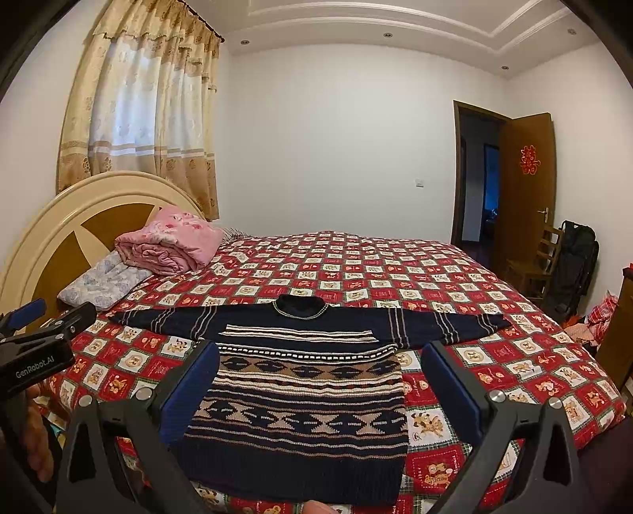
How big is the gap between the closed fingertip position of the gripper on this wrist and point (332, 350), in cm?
43.2

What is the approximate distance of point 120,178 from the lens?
2.871 feet

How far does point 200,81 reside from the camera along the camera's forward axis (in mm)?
1329

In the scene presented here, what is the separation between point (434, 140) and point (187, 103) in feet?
7.644

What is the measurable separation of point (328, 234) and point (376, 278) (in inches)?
32.11

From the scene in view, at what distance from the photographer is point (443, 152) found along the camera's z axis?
211.0 centimetres

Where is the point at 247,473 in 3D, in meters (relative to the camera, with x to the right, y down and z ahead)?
(-0.102, 0.293, 0.255)

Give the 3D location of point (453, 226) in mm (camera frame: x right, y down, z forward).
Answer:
(1501, -507, 2379)

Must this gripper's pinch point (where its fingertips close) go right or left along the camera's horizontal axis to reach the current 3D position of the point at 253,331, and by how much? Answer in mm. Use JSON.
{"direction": "left", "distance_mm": 168}

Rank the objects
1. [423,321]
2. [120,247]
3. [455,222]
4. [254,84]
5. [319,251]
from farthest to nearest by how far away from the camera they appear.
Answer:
1. [455,222]
2. [254,84]
3. [319,251]
4. [120,247]
5. [423,321]

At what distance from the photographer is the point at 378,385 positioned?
16.59 inches

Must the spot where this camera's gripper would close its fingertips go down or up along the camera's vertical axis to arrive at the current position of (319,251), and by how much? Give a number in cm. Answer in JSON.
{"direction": "up", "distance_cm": 15.2}

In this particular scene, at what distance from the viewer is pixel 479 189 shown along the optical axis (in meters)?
3.494

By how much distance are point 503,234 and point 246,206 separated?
3031 mm

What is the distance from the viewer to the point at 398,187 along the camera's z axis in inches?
89.57

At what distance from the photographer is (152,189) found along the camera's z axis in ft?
3.812

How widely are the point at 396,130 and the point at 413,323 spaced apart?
86.75 inches

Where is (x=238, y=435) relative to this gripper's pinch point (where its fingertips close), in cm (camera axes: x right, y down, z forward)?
(-12.8, 22.4, 18.2)

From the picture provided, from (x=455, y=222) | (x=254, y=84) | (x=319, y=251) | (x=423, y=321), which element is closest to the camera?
(x=423, y=321)

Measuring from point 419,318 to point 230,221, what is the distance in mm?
2180

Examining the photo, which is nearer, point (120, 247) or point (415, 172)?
point (120, 247)

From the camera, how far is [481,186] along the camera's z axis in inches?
136.76

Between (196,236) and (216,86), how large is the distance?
160.3 centimetres

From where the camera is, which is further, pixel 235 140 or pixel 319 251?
pixel 235 140

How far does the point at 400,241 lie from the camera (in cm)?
161.6

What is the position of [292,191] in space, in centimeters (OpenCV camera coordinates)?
(-25.4, -79.6, 230.4)

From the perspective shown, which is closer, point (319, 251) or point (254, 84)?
point (319, 251)
